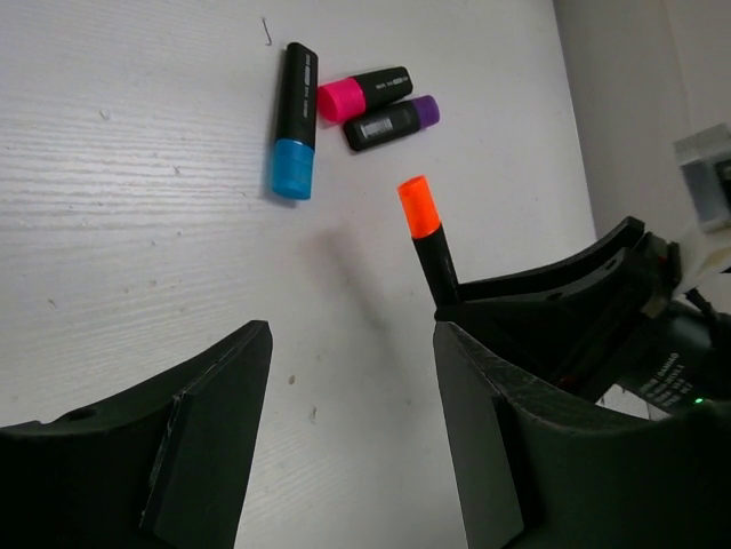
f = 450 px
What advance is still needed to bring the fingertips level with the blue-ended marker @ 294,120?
Along the gripper's pointing direction, the blue-ended marker @ 294,120 lies ahead of the fingertips by 6.7 inches.

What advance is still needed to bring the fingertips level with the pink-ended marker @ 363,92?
Along the gripper's pointing direction, the pink-ended marker @ 363,92 lies ahead of the fingertips by 8.9 inches.

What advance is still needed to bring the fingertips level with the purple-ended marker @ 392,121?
Along the gripper's pointing direction, the purple-ended marker @ 392,121 lies ahead of the fingertips by 9.0 inches.

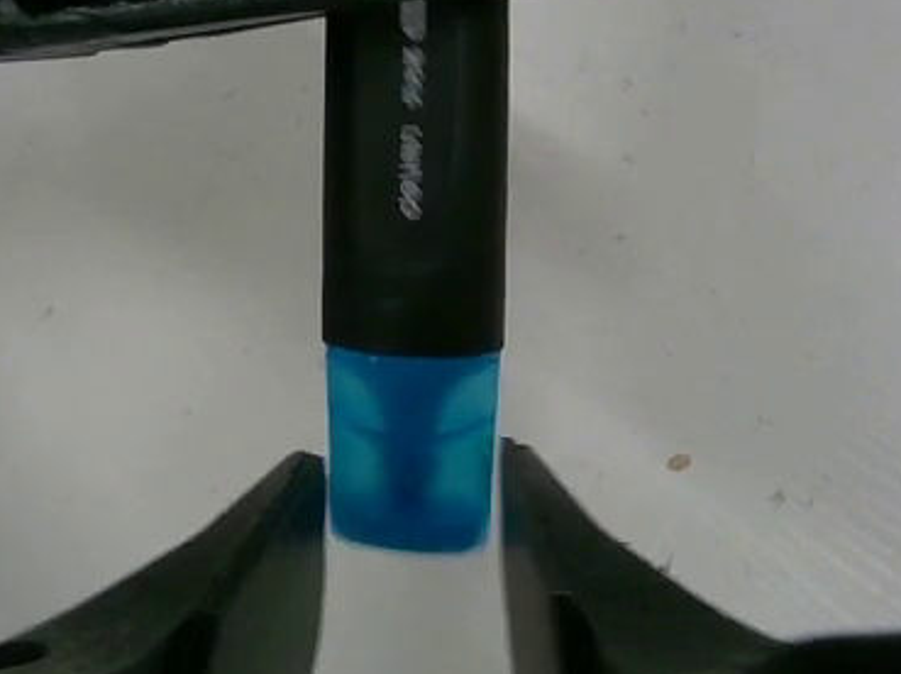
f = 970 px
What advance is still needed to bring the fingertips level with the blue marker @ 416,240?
Along the gripper's pointing direction, the blue marker @ 416,240 lies ahead of the fingertips by 0.5 inches.

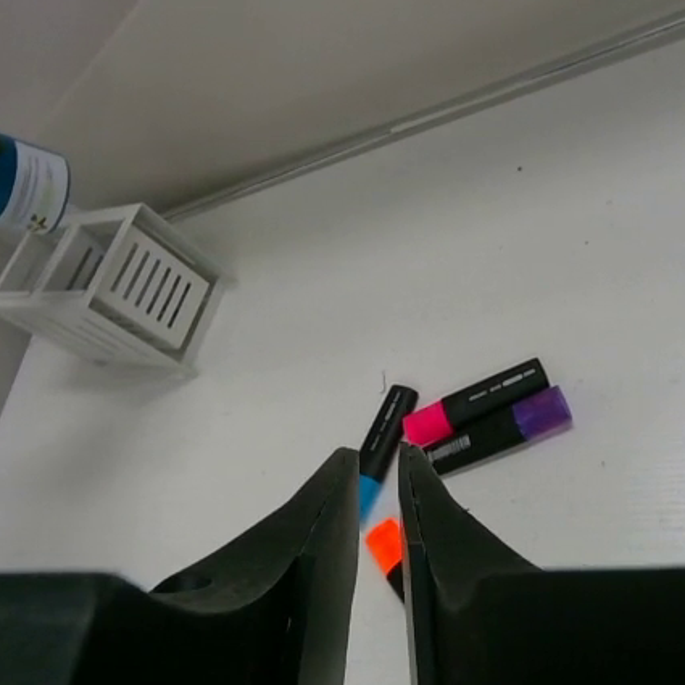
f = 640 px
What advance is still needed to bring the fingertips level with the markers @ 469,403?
Along the gripper's pointing direction, the markers @ 469,403 lies ahead of the fingertips by 7.2 inches.

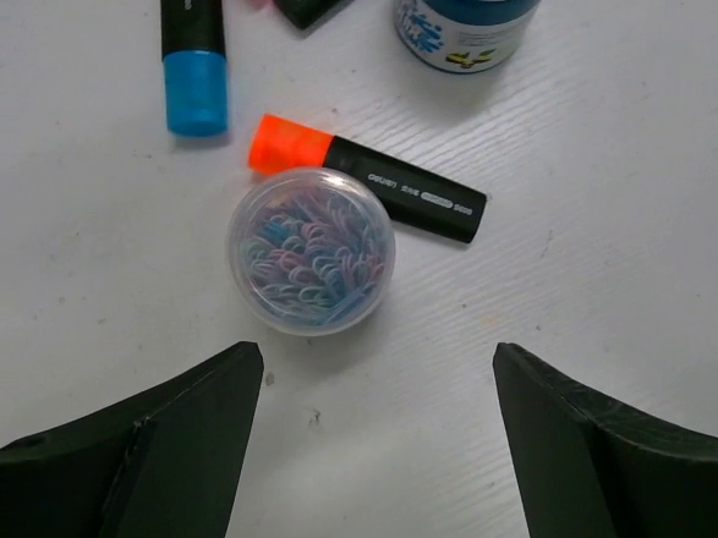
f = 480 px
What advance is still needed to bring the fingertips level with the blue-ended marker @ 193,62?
Along the gripper's pointing direction, the blue-ended marker @ 193,62 lies ahead of the fingertips by 4.9 inches.

